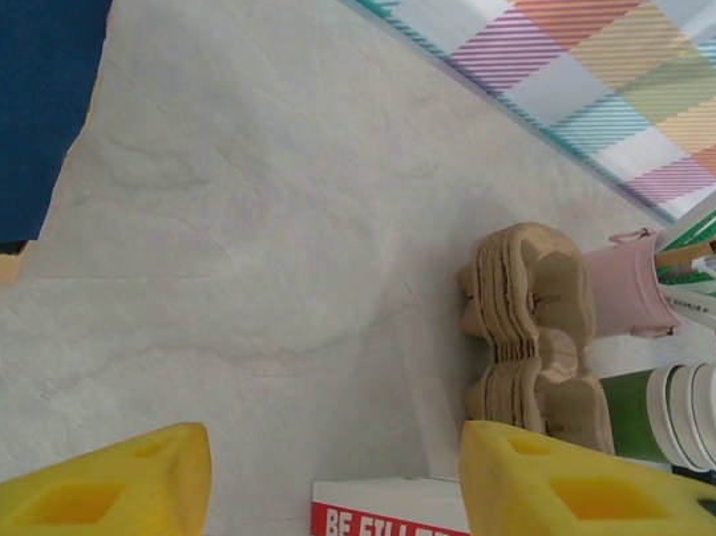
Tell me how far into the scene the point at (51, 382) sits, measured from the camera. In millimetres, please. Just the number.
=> 273
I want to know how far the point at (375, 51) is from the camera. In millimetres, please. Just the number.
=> 499
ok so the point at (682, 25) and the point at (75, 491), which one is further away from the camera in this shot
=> point at (682, 25)
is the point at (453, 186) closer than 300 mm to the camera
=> No.
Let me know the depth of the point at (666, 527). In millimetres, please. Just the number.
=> 61
